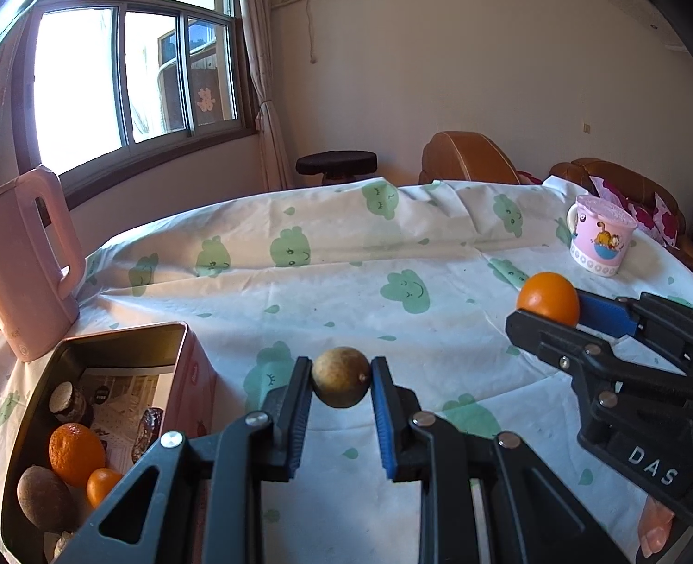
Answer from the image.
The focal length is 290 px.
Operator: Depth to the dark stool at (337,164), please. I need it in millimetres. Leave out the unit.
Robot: 1817
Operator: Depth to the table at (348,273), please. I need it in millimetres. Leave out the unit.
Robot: 285
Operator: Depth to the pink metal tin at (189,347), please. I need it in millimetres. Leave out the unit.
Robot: 151
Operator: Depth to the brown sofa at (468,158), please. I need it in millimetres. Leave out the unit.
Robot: 1112
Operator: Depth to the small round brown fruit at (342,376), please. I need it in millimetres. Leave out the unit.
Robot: 101
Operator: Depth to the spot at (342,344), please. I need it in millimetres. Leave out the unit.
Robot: 202
